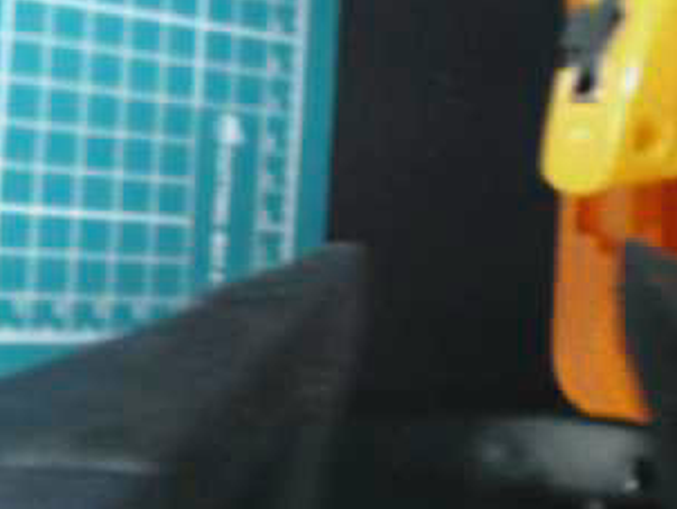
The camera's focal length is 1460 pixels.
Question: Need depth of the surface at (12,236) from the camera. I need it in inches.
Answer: 13.2 in.

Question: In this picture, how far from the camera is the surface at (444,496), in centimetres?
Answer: 40.8 cm.

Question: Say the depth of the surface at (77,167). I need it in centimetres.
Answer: 34.4 cm.

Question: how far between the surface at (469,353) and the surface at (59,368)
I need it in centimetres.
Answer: 31.6 cm.

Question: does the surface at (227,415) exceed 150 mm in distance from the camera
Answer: No.

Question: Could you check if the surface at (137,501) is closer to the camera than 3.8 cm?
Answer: No.

